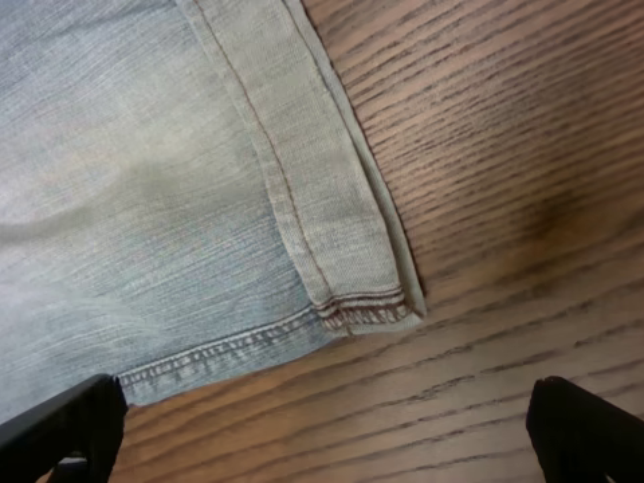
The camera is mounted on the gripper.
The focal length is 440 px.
Question: Based on this photo, what's the distance between point (421, 36) and point (599, 136)?
a: 3 centimetres
b: 6 centimetres
Answer: b: 6 centimetres

Question: Going by depth from the camera, is point (144, 63) the nearer one relative to point (486, 295)?
a: No
b: Yes
Answer: a: No

Question: Tell me the distance from the viewpoint to point (578, 444).
a: 8 centimetres
b: 1 centimetre
c: 4 centimetres
d: 2 centimetres
Answer: a: 8 centimetres

Question: Straight-line distance, point (39, 297) to point (486, 295)?
a: 4 centimetres
b: 9 centimetres
c: 20 centimetres
Answer: c: 20 centimetres

